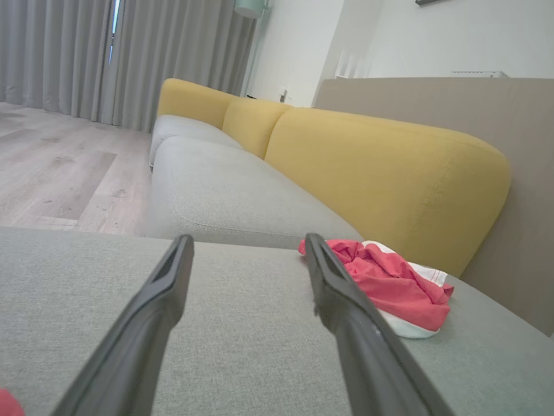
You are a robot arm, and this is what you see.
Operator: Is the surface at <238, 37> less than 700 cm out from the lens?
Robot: Yes
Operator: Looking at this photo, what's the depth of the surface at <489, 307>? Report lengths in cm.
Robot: 54.2 cm
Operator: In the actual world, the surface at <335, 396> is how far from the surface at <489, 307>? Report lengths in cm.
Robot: 46.6 cm
